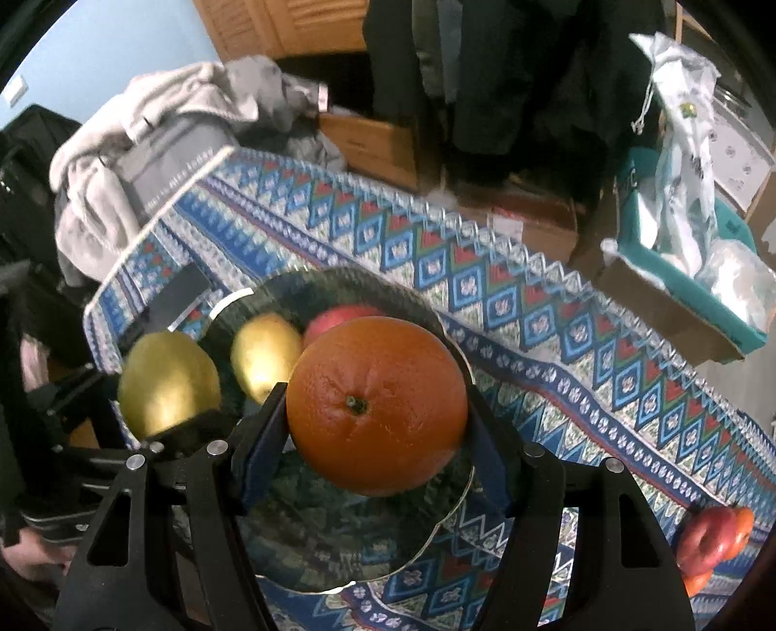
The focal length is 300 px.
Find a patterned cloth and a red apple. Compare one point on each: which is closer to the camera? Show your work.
Patterned cloth: at (567, 367), depth: about 17.8 cm
Red apple: at (324, 318), depth: about 19.9 cm
Comparison: 17.8 < 19.9
Answer: patterned cloth
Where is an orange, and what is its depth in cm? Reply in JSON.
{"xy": [376, 395], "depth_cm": 8.3}
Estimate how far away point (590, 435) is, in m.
0.168
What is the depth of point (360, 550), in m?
0.169
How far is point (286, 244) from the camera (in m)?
0.319
